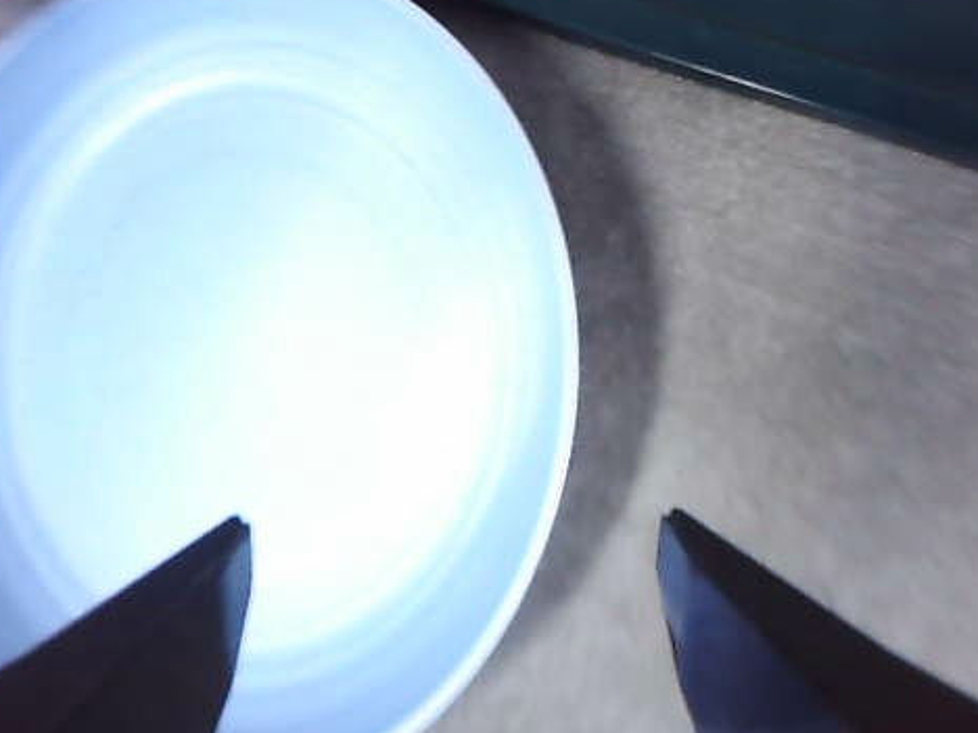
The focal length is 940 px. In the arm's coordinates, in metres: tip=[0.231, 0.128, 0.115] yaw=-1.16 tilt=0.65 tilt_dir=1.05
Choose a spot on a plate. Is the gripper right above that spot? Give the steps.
Plate: pixel (224, 251)
Spot straight below the gripper: (627, 507)
Error right in the picture ~ -0.103 m
Error up in the picture ~ 0.062 m
Picture right, in the arm's axes = (cos(yaw), sin(yaw)) = (cos(-1.16), sin(-1.16)) = (0.399, -0.917)
Picture up, in the arm's axes = (-sin(yaw), cos(yaw)) = (0.917, 0.399)
Move = error right * picture right + error up * picture up = -0.103 * (0.399, -0.917) + 0.062 * (0.917, 0.399) = (0.016, 0.119) m
New position = tip + move = (0.231, 0.128) + (0.016, 0.119) = (0.247, 0.247) m
Length of the move = sqrt(0.016**2 + 0.119**2) = 0.120 m
Lined up (within 0.02 m)? 0.120 >= 0.02, so no
